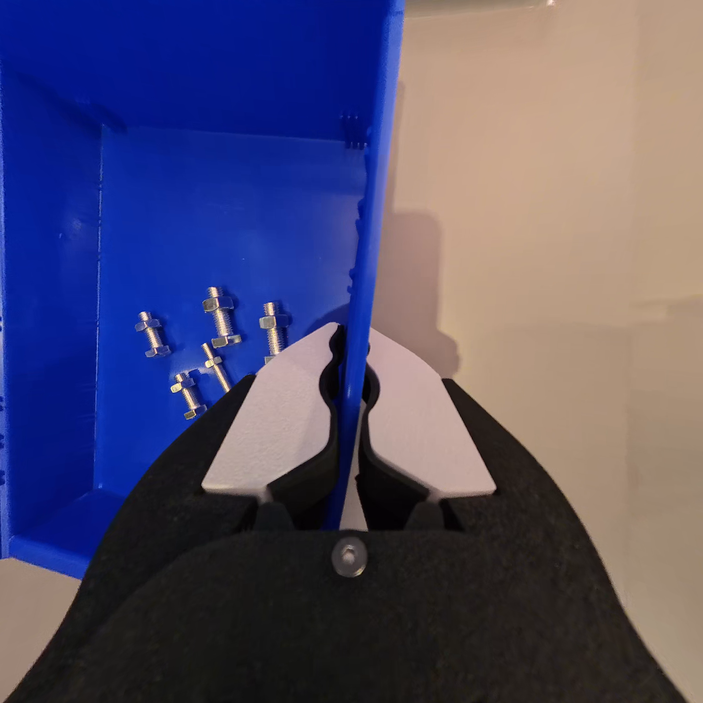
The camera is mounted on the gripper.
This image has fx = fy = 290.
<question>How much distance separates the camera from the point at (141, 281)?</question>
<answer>19.9 centimetres.</answer>
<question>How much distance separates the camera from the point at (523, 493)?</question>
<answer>6.2 centimetres.</answer>
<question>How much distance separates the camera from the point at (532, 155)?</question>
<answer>16.4 centimetres.</answer>
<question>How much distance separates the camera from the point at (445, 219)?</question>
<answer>17.5 centimetres.</answer>
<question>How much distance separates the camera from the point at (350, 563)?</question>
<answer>5.1 centimetres.</answer>
